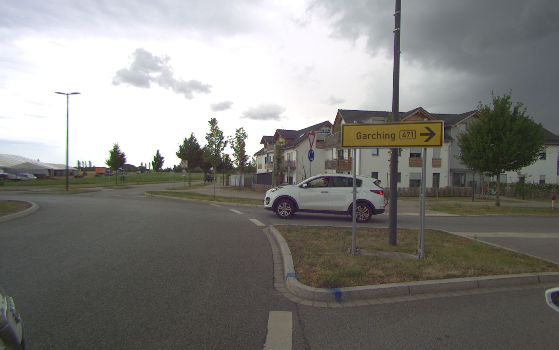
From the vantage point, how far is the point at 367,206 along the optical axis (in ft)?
32.4

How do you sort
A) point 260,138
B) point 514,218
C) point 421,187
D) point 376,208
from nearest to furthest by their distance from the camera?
point 376,208 → point 514,218 → point 421,187 → point 260,138

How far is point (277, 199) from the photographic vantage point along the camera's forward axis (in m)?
10.2

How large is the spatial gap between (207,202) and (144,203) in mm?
2882

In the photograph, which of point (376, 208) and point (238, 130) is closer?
point (376, 208)

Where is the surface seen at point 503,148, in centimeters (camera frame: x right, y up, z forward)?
(1335, 167, 1727)

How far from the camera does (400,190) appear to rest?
93.8ft

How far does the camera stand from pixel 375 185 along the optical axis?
10.00 m

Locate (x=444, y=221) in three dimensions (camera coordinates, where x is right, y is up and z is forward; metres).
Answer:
(5.83, -1.52, 10.27)

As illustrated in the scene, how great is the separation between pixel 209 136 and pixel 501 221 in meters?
16.5

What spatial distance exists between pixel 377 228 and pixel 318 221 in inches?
79.7

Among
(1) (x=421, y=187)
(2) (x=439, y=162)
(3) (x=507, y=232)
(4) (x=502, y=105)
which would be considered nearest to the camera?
(3) (x=507, y=232)

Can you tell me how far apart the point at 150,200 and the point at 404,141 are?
13.9 meters

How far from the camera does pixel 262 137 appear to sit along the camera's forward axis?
192 ft

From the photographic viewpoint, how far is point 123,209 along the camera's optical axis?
10926mm

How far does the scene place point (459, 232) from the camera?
7885 millimetres

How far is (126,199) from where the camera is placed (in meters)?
15.5

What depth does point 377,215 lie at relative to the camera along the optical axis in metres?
11.4

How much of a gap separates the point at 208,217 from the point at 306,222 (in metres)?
3.15

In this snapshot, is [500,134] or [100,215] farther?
[500,134]

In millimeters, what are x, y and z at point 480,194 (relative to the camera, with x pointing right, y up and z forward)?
(19915, -1650, 28704)

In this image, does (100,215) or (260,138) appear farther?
(260,138)

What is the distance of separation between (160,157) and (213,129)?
4003cm
